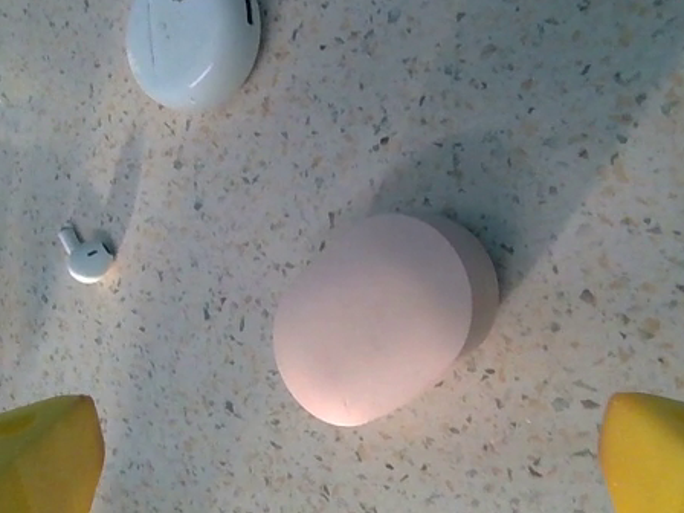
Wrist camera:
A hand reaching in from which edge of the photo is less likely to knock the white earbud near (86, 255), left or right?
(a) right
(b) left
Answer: (a)
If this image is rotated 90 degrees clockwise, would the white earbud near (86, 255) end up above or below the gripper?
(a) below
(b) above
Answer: (b)
